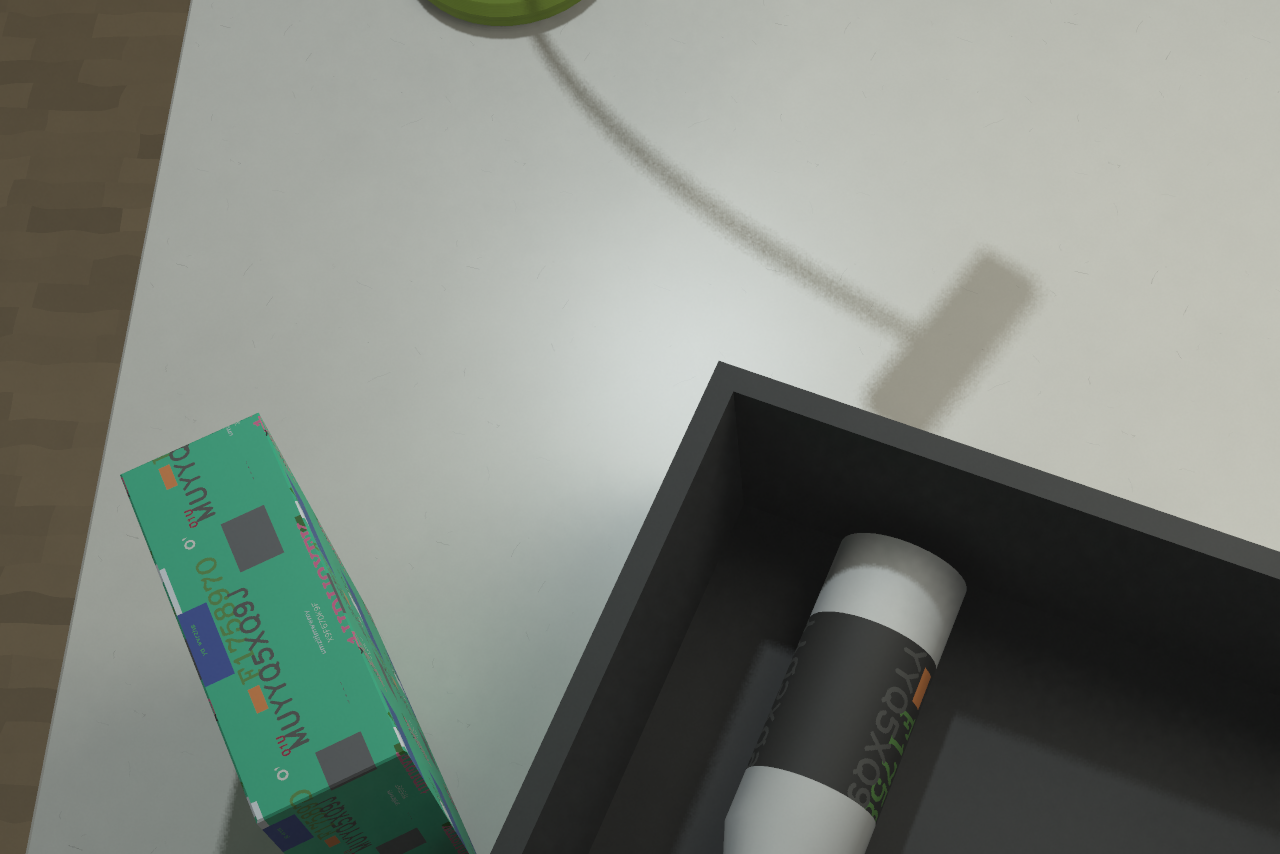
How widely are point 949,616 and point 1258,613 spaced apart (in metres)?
0.13

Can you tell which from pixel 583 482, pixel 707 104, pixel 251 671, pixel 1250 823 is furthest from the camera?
pixel 707 104

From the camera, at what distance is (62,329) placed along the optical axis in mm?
1924

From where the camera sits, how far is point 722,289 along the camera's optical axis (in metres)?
1.03

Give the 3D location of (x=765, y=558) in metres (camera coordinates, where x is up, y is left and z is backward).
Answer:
(-0.062, -0.059, -0.956)

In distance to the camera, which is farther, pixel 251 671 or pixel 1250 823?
pixel 1250 823

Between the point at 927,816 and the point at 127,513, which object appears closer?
the point at 927,816

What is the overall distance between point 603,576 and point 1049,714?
21.5 cm

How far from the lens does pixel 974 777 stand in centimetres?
90.2

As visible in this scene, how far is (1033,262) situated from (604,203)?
0.22 m

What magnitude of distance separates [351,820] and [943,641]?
11.31 inches

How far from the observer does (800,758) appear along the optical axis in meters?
0.85

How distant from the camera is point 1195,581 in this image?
33.10 inches

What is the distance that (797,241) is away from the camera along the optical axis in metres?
1.03

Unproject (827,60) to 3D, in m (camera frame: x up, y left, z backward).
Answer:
(0.195, -0.100, -1.084)

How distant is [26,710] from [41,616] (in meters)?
0.09

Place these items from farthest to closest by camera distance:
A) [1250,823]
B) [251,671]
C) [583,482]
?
1. [583,482]
2. [1250,823]
3. [251,671]

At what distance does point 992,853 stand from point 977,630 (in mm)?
103

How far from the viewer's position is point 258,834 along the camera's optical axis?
0.92 metres

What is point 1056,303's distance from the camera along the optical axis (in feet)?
3.30

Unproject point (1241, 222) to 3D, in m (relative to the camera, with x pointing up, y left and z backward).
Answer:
(0.102, -0.301, -1.019)

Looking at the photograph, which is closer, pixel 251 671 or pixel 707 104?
pixel 251 671

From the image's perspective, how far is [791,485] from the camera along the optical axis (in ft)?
3.04
